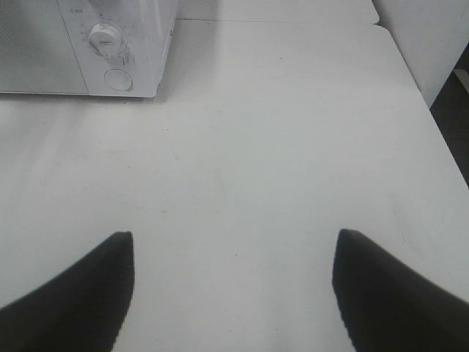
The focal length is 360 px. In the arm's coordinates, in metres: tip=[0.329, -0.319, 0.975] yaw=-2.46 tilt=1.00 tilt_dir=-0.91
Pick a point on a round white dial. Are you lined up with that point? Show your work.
Round white dial: pixel (106, 39)
Where the gripper would land if it went straight down: below the image
Error right in the image ~ -0.138 m
Error up in the image ~ 0.323 m
Image right, in the arm's axes = (cos(yaw), sin(yaw)) = (cos(-2.46), sin(-2.46)) = (-0.777, -0.630)
Image up, in the arm's axes = (-sin(yaw), cos(yaw)) = (0.630, -0.777)
Move = error right * image right + error up * image up = -0.138 * (-0.777, -0.630) + 0.323 * (0.630, -0.777) = (0.311, -0.164) m
Target = tip + move = (0.329, -0.319) + (0.311, -0.164) = (0.640, -0.483) m
Length of the move = sqrt(0.311**2 + (-0.164)**2) = 0.352 m
Lined up (within 0.02 m)? 0.352 >= 0.02, so no
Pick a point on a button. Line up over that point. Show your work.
Button: pixel (118, 80)
Where the gripper would land if it went straight down: below the image
Error right in the image ~ -0.141 m
Error up in the image ~ 0.334 m
Image right, in the arm's axes = (cos(yaw), sin(yaw)) = (cos(-2.46), sin(-2.46)) = (-0.777, -0.630)
Image up, in the arm's axes = (-sin(yaw), cos(yaw)) = (0.630, -0.777)
Move = error right * image right + error up * image up = -0.141 * (-0.777, -0.630) + 0.334 * (0.630, -0.777) = (0.320, -0.171) m
Target = tip + move = (0.329, -0.319) + (0.320, -0.171) = (0.649, -0.490) m
Length of the move = sqrt(0.320**2 + (-0.171)**2) = 0.363 m
Already lined up (within 0.02 m)? 0.363 >= 0.02, so no
